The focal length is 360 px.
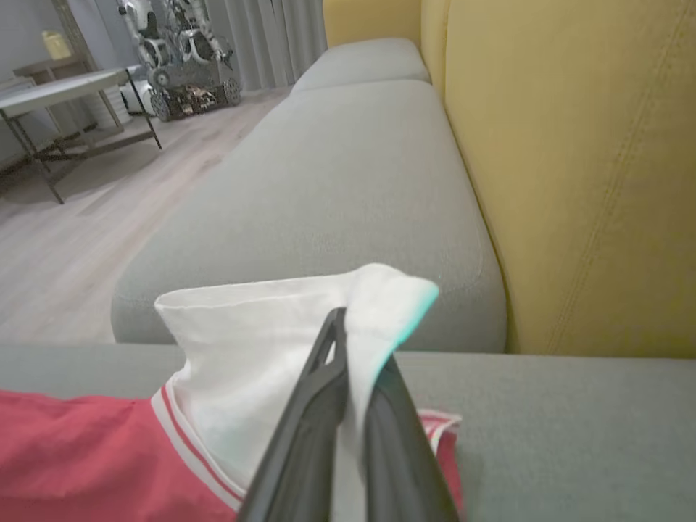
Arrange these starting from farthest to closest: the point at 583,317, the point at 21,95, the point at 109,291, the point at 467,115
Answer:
1. the point at 21,95
2. the point at 109,291
3. the point at 467,115
4. the point at 583,317

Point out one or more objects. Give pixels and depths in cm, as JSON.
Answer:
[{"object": "wood floor", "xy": [27, 275], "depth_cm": 122.8}, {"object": "table", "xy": [50, 95], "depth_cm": 160.8}]

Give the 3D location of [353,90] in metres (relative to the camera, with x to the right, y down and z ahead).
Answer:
(0.017, -0.542, 1.182)

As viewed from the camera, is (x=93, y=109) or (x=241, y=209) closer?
(x=241, y=209)

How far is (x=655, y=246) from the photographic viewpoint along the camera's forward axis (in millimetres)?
289

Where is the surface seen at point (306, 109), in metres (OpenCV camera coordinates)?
(-0.120, -0.433, 1.055)

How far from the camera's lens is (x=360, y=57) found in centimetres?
176.0

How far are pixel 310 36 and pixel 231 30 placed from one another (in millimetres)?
679

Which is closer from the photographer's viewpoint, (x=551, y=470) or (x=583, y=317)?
(x=551, y=470)

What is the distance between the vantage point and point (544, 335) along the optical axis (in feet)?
1.313

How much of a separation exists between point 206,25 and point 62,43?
98.1 centimetres

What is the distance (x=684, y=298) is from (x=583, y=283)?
81mm

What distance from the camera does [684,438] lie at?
8.57 inches

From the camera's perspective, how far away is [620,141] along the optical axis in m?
0.271

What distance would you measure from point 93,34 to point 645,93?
13.012 feet

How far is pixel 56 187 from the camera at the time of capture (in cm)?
196.0

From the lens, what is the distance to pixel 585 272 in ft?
1.096

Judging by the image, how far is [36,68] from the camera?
7.161ft
